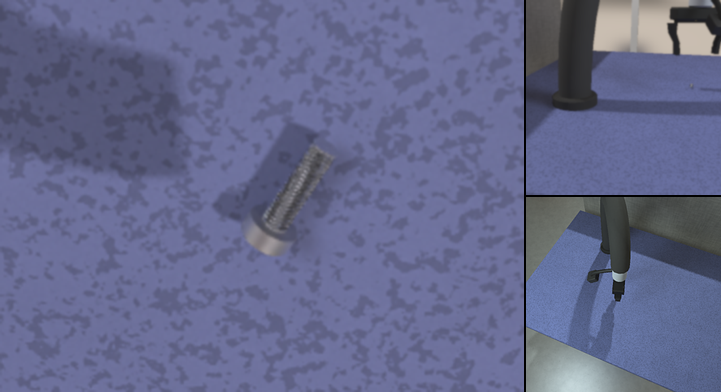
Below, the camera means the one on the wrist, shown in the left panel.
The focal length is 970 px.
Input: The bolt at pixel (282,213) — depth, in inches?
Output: Depth: 6.6 inches.
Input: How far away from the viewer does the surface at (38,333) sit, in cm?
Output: Somewhere near 19.3 centimeters.
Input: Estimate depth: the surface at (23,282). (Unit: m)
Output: 0.186 meters or so.
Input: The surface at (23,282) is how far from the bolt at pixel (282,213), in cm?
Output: I get 5.4 centimeters.
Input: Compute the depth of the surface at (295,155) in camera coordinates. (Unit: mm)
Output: Looks like 169 millimeters.
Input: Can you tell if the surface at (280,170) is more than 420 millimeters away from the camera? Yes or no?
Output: no
